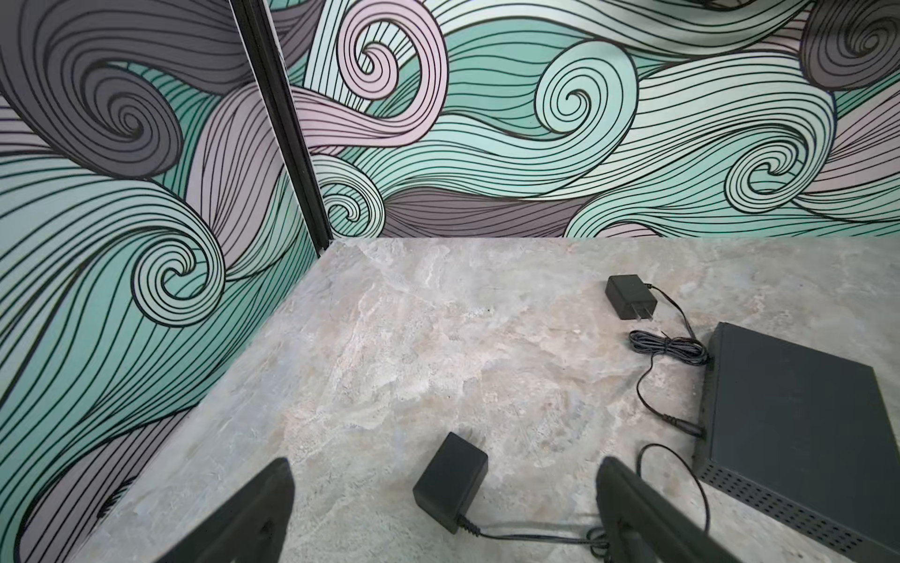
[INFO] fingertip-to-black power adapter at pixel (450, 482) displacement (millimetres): right by 7, down by 125, forward by 80
